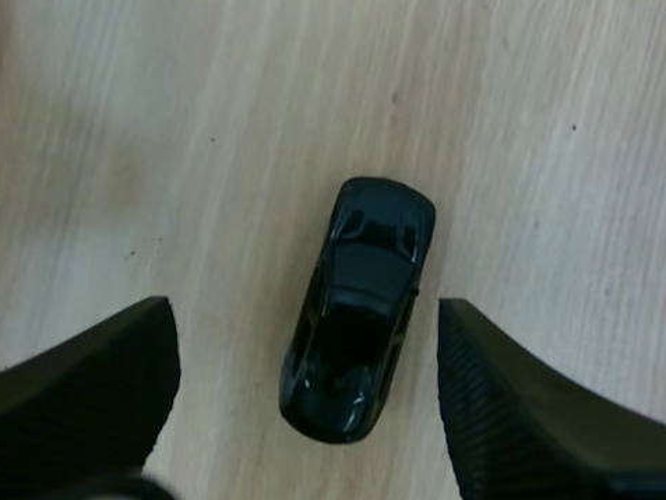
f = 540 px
1. Actual length of the glossy car at (358, 307), please.
approx. 67 mm
2. open gripper how much for the glossy car at (358, 307)?
approx. 26 mm
3. Guess how far the table at (616, 41) is from the lens.
approx. 156 mm
